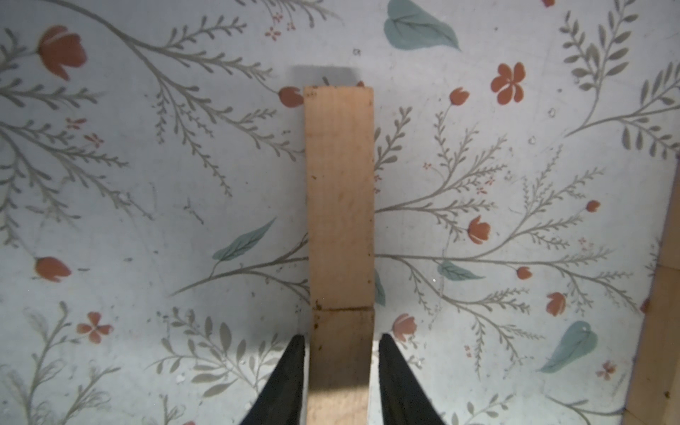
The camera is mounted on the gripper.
The point at (602, 349) has a depth from the camera of 12.0 cm.
The distance from the camera to the point at (491, 42) is 9.7 cm.
The camera is separated from the point at (490, 227) by 10.6 cm.
The point at (491, 42) and the point at (490, 227) are 7.2 cm apart.
The estimated depth of the point at (470, 232) from the camera is 10.6 cm.
